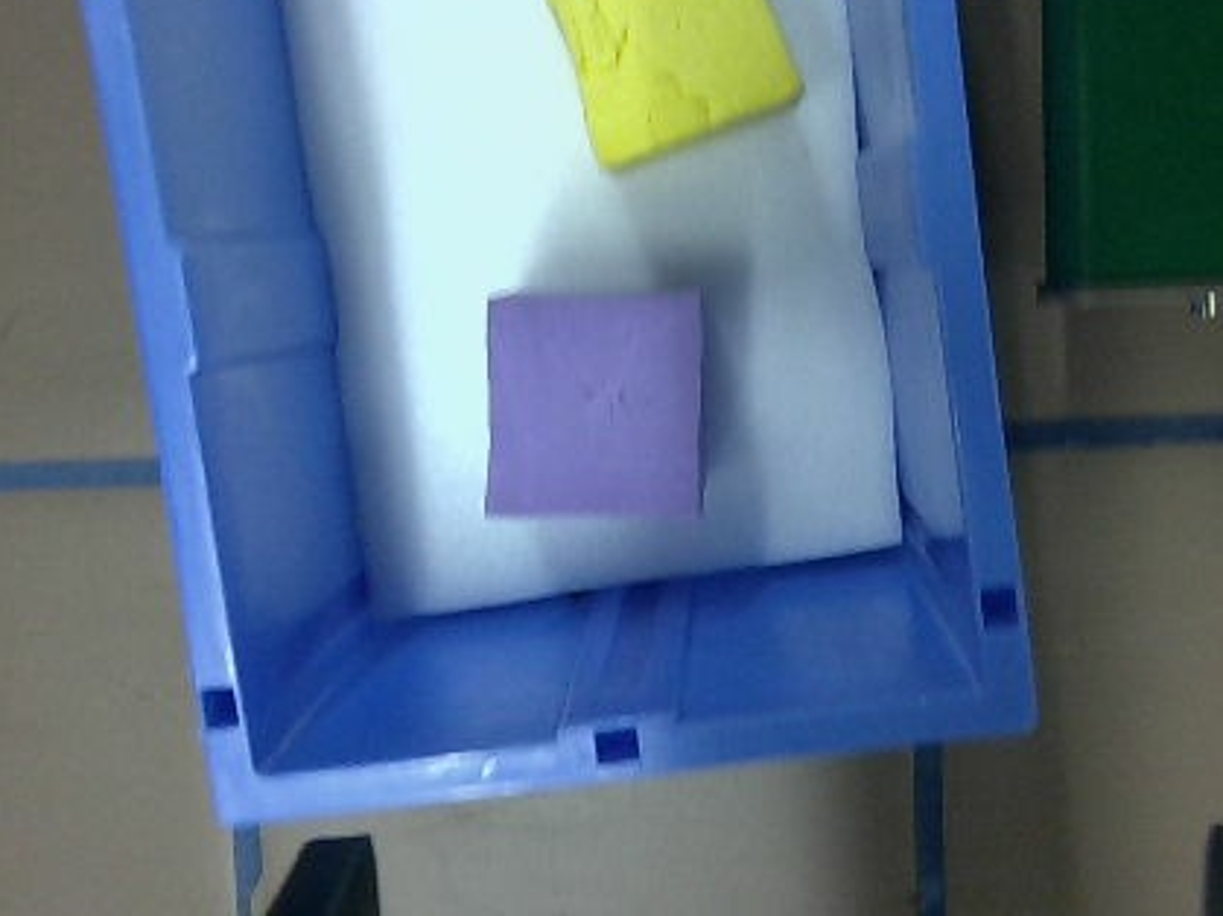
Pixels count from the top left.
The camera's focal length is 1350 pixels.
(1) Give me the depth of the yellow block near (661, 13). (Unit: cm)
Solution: 36.3 cm from the camera.
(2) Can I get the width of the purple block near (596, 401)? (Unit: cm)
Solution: Probably around 5.8 cm.
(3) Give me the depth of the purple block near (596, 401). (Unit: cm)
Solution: Looks like 36.5 cm.
